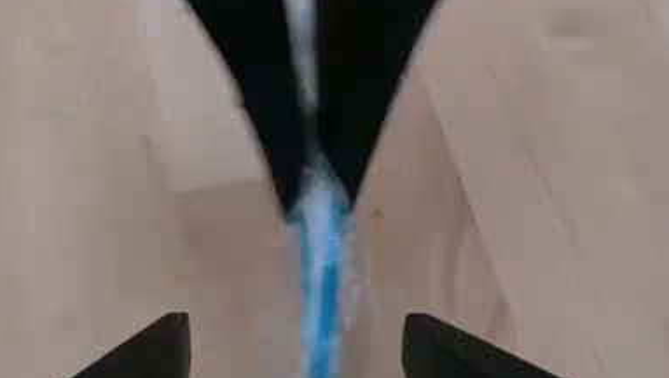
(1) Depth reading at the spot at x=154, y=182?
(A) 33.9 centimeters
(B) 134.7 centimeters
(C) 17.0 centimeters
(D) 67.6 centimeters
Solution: (C)
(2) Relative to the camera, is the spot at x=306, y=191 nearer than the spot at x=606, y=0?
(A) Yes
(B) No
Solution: (A)
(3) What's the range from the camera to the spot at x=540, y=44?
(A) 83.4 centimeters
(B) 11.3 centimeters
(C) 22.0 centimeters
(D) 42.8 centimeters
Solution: (C)
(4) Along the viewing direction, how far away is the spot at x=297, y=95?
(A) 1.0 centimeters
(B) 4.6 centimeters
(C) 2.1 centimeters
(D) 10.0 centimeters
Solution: (D)
